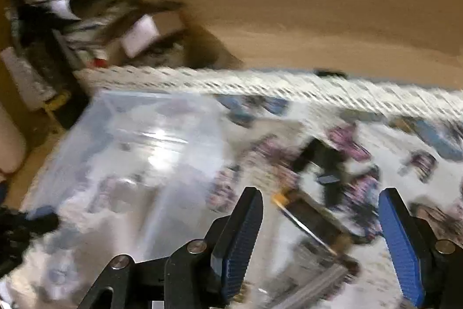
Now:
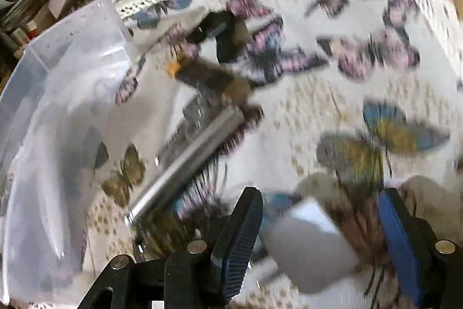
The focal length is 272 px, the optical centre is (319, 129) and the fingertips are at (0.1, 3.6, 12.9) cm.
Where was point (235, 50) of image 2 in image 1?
[336, 196]
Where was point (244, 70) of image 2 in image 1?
[345, 222]
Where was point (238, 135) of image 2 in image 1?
[341, 285]
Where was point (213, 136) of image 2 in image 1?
[322, 284]
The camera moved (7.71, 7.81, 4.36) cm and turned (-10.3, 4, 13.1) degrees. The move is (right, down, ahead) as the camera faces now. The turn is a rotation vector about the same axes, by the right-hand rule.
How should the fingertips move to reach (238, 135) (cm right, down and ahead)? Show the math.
In image 1: (341, 285)
Lens distortion: too large to triangulate
Depth ~ 16.6 cm
Right of the camera ~ -5.1 cm
Down from the camera ~ 0.4 cm
From the fingertips = (right, down, depth) - fingertips = (-5.1, 0.4, 16.6) - (0.1, 3.6, 12.9) = (-5.2, -3.2, 3.7) cm
Between the fingers? no
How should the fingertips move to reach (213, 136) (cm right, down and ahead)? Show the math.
In image 1: (322, 284)
Lens distortion: too large to triangulate
Depth ~ 15.9 cm
Right of the camera ~ -6.5 cm
Down from the camera ~ 0.4 cm
From the fingertips = (right, down, depth) - fingertips = (-6.5, 0.4, 15.9) - (0.1, 3.6, 12.9) = (-6.6, -3.2, 3.0) cm
Between the fingers? no
